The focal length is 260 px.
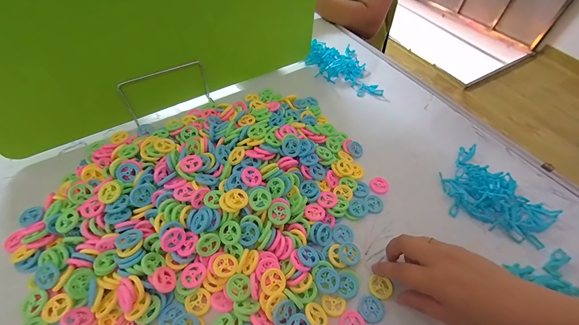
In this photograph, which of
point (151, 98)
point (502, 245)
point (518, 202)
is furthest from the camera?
point (151, 98)

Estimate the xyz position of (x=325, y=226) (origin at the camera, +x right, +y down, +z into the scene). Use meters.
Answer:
(0.050, 0.089, 0.361)

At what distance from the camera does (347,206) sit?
0.386 metres

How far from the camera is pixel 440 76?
4.713ft

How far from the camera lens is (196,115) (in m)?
0.495

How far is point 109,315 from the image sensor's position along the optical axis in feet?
0.965

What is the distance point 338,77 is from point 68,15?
0.601 m

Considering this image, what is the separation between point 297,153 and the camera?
40.3 centimetres

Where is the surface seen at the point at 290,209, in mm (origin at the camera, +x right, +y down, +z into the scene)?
(1, 64, 353)

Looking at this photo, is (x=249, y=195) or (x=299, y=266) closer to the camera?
(x=299, y=266)

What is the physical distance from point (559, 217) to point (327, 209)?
36.1 cm

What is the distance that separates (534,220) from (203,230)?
47.9 centimetres

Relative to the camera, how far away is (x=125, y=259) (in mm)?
307

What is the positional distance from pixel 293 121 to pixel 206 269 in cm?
27.4

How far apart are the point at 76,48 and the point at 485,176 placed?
0.858 metres

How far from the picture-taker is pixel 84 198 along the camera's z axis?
14.04 inches

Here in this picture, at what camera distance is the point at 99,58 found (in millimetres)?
602

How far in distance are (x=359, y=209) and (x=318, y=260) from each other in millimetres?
103

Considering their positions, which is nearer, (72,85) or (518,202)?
(518,202)

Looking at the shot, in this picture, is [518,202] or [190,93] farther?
[190,93]

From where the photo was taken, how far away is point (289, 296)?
30.0 cm

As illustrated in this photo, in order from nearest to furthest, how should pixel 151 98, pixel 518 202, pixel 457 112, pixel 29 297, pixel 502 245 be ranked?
pixel 29 297 → pixel 502 245 → pixel 518 202 → pixel 151 98 → pixel 457 112

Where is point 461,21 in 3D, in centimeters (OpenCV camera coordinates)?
(125.7, -102.8, 188.7)
